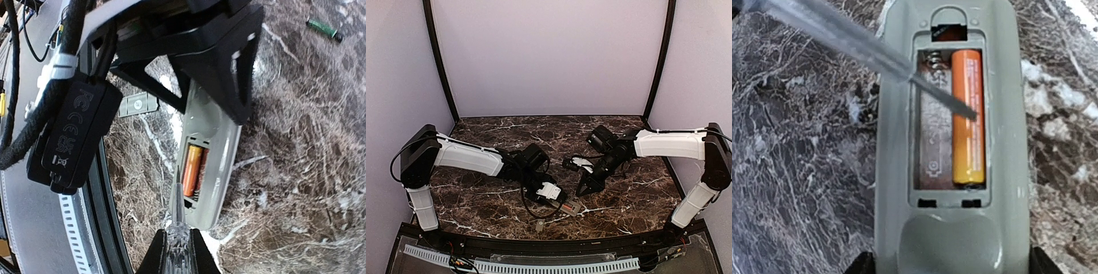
To center the gripper on the screwdriver located at x=844, y=32, go left or right?
(1) right
(2) left
2

In camera terms, does the TCP go up or down to point at the screwdriver located at x=844, y=32?
(1) down
(2) up
2

Distance of the remote control located at x=953, y=244 from the gripper fingertips?
2.1 cm.

